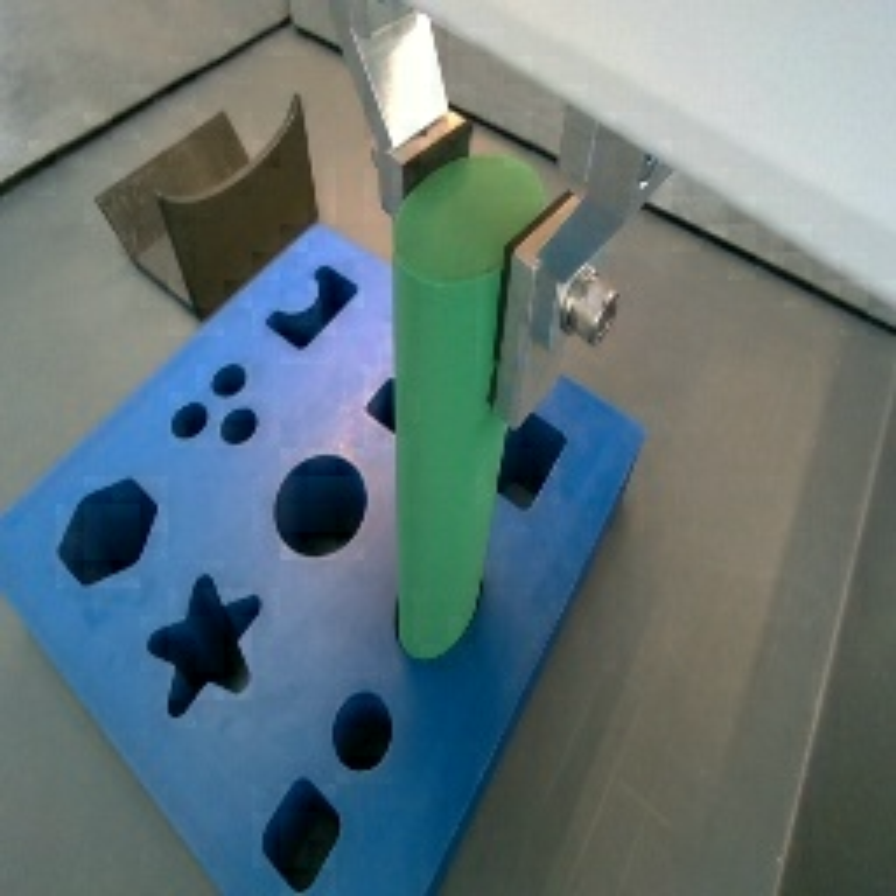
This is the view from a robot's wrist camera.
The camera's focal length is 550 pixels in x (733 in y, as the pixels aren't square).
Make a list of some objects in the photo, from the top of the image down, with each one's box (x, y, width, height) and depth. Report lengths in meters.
brown curved block: [158, 98, 160, 220], 0.378 m
blue shape sorting board: [0, 228, 640, 668], 0.241 m

